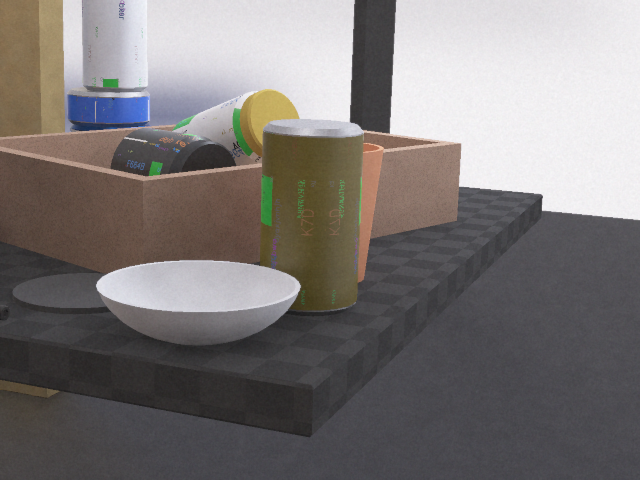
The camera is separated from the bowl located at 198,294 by 0.696 metres.
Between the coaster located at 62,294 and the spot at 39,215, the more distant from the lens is the spot at 39,215.
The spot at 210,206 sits 0.791 metres from the camera.
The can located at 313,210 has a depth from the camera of 0.677 metres.
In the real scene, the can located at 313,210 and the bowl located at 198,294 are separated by 0.094 metres, point to point.
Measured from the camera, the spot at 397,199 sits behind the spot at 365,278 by 0.159 metres.
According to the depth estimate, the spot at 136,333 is 0.647 metres from the camera.
